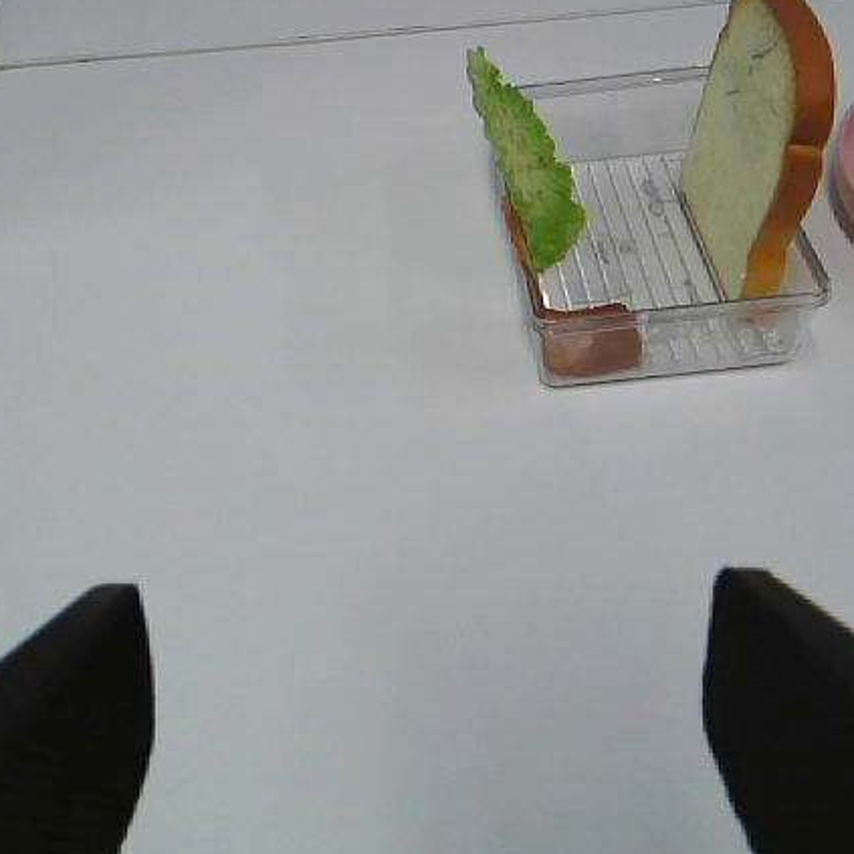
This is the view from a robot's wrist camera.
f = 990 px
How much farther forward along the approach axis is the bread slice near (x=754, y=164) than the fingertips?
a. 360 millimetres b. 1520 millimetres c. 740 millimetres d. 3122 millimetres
a.
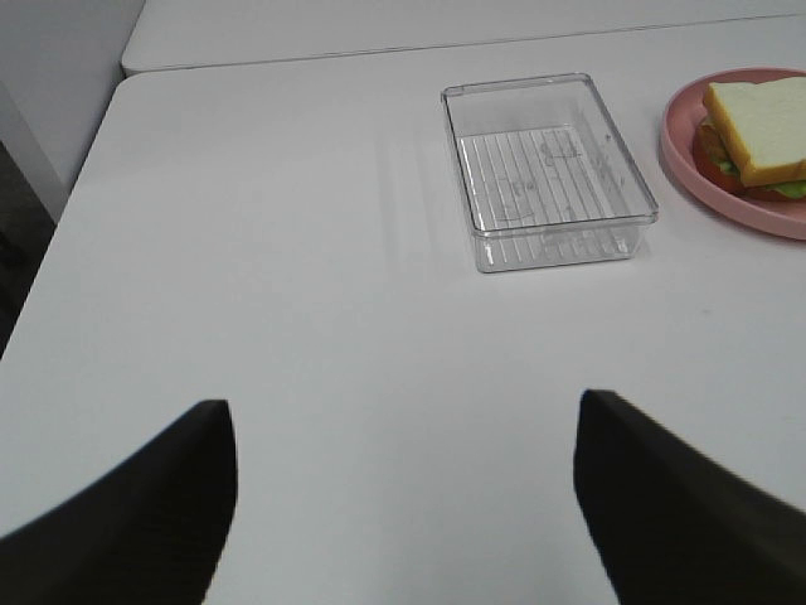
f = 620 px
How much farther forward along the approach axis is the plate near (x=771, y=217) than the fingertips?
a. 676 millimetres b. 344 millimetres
b.
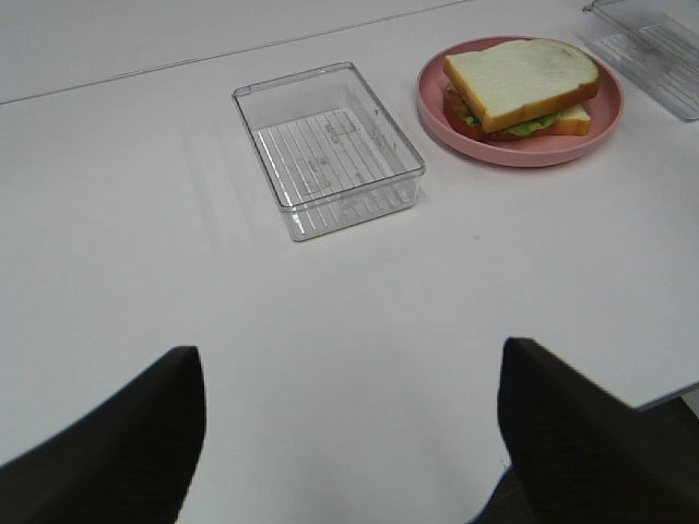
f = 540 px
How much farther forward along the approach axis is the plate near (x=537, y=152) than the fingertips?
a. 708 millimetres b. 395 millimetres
b.
